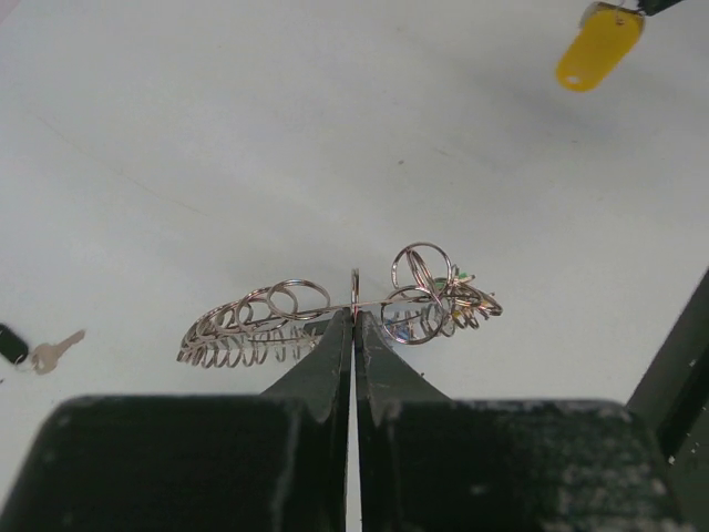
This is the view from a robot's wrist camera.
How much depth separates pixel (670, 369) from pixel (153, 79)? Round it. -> ~11 cm.
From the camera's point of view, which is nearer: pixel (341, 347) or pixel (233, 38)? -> Pixel (341, 347).
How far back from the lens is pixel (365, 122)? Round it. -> ~39 cm.
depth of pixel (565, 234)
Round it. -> ~35 cm.
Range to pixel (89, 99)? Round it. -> ~43 cm.
